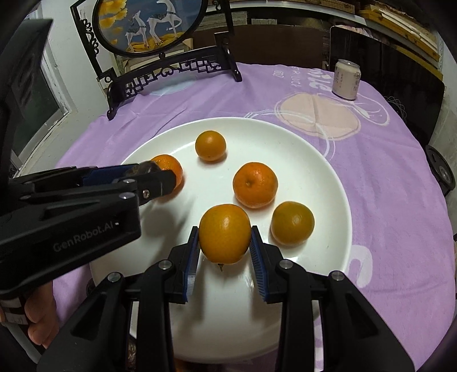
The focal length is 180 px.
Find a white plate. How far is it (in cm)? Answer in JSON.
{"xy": [322, 160], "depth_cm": 15.8}
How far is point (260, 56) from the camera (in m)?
0.84
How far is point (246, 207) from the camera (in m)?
0.17
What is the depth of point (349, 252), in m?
0.10
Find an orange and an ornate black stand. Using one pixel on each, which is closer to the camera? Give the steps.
Orange: pixel (224, 233), depth ≈ 9.9 cm
Ornate black stand: pixel (168, 71), depth ≈ 40.5 cm
Depths: 9.9 < 40.5
Answer: orange
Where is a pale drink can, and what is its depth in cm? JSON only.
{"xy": [346, 83], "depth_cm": 27.0}
